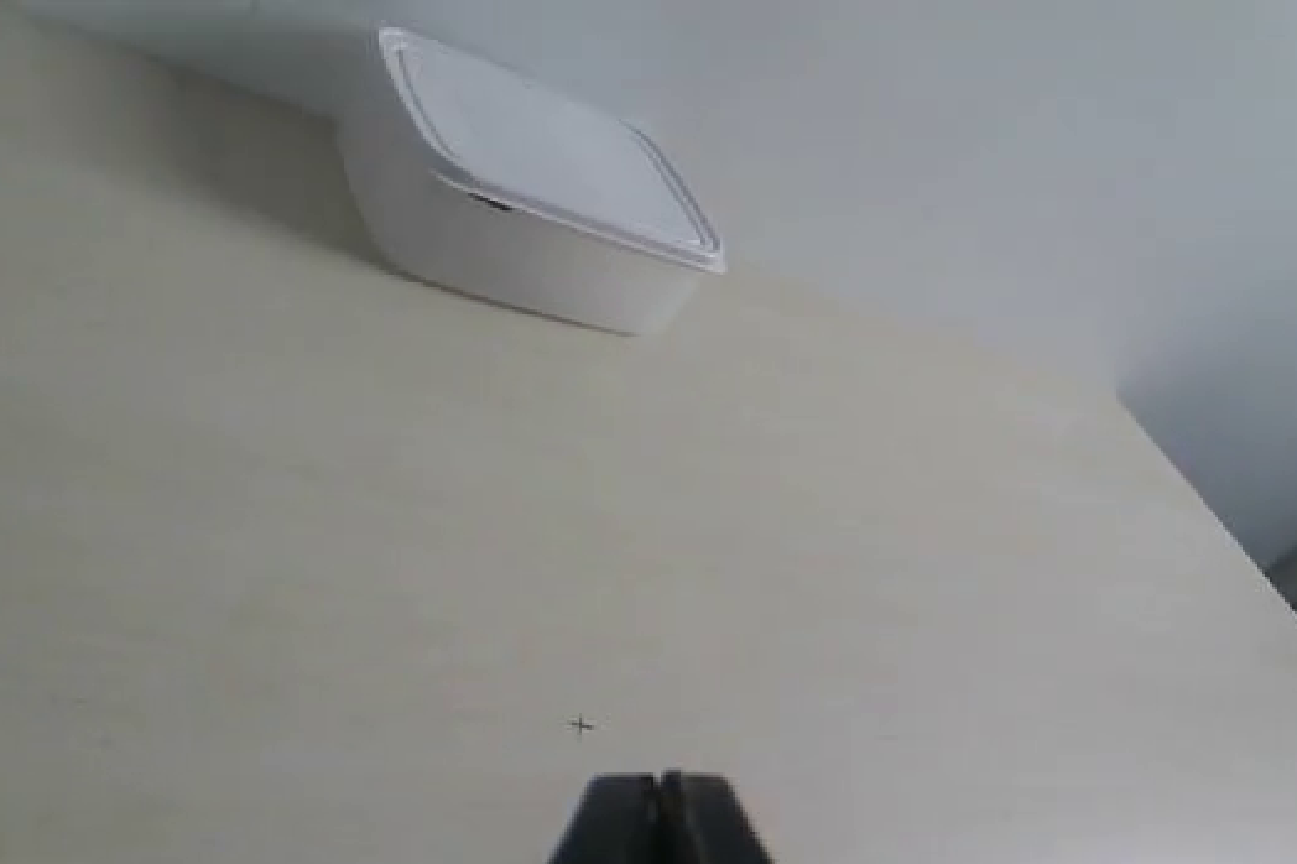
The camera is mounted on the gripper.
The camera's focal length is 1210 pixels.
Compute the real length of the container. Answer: In real life, the container is about 0.204 metres long.
